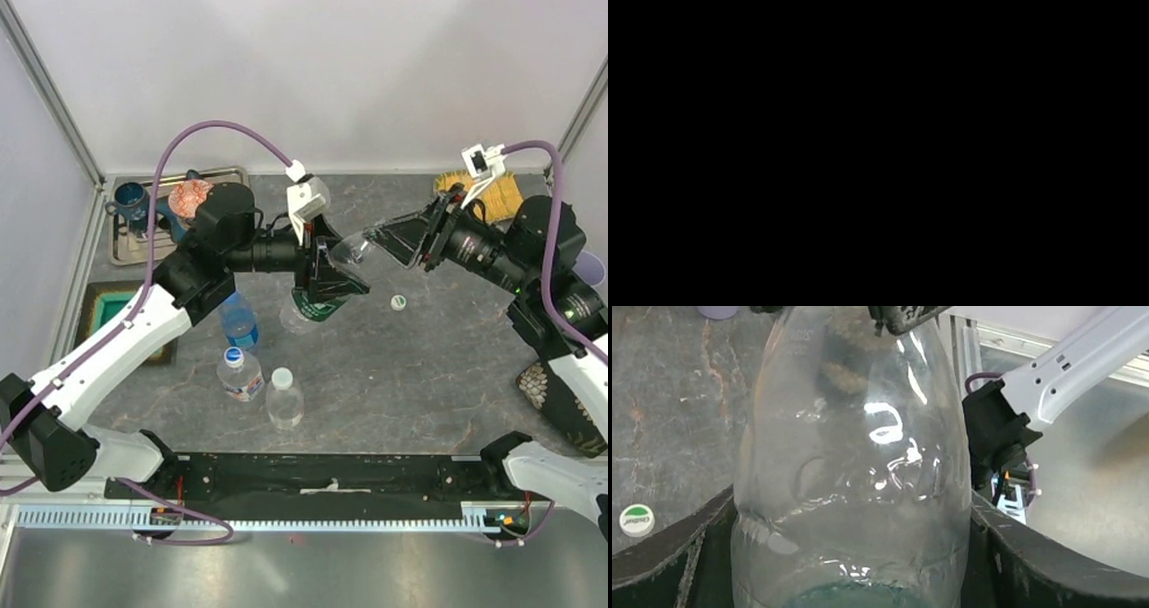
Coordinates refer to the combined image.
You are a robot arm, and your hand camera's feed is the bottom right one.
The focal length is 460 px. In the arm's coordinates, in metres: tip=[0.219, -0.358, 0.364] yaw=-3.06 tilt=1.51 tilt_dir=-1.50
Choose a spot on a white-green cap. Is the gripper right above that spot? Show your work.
White-green cap: pixel (637, 517)
Going straight down, the gripper lands at: (850, 484)
Error right in the image ≈ -0.156 m
Error up in the image ≈ 0.126 m, ignoring height (the point only appears below the landing spot because of the viewpoint)
Image right, in the arm's axes = (cos(yaw), sin(yaw)) = (cos(-3.06), sin(-3.06)) = (-0.997, -0.082)
Image up, in the arm's axes = (-sin(yaw), cos(yaw)) = (0.082, -0.997)
Move = error right * image right + error up * image up = -0.156 * (-0.997, -0.082) + 0.126 * (0.082, -0.997) = (0.166, -0.113) m
Target = tip + move = (0.219, -0.358) + (0.166, -0.113) = (0.385, -0.471) m
Length of the move = sqrt(0.166^2 + (-0.113)^2) = 0.201 m
Lined up (within 0.02 m)? 0.201 >= 0.02, so no
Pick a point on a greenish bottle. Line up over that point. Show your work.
Greenish bottle: pixel (848, 497)
Going straight down, the gripper lands at: (850, 484)
Error right in the image ≈ -0.011 m
Error up in the image ≈ -0.033 m
Image right, in the arm's axes = (cos(yaw), sin(yaw)) = (cos(-3.06), sin(-3.06)) = (-0.997, -0.082)
Image up, in the arm's axes = (-sin(yaw), cos(yaw)) = (0.082, -0.997)
Move = error right * image right + error up * image up = -0.011 * (-0.997, -0.082) + (-0.033) * (0.082, -0.997) = (0.008, 0.034) m
Target = tip + move = (0.219, -0.358) + (0.008, 0.034) = (0.227, -0.324) m
Length of the move = sqrt(0.008^2 + 0.034^2) = 0.035 m
Already lined up (within 0.02 m)? 0.035 >= 0.02, so no
